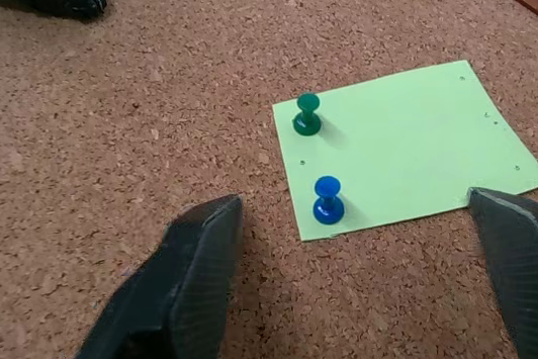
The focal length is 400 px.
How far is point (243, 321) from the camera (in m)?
0.094
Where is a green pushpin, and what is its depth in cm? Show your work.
Position in the image: (306, 122)
Endpoints: (307, 93), (307, 135)
Size in the image = 135 - 93 = 42 px
True size ≈ 1.3 cm
Distance from the camera = focal length * true size / size in the image = 400 * 1.3 / 42 = 12.4 cm
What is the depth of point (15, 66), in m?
0.139
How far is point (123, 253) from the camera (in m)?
0.103
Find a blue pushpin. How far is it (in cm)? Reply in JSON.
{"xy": [329, 207], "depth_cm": 10.6}
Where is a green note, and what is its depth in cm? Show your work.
Position in the image: (410, 138)
Endpoints: (287, 174), (505, 122)
Size in the image = sqrt((505 - 287)^2 + (174 - 122)^2) = 224 px
True size ≈ 7.1 cm
Distance from the camera = focal length * true size / size in the image = 400 * 7.1 / 224 = 12.7 cm
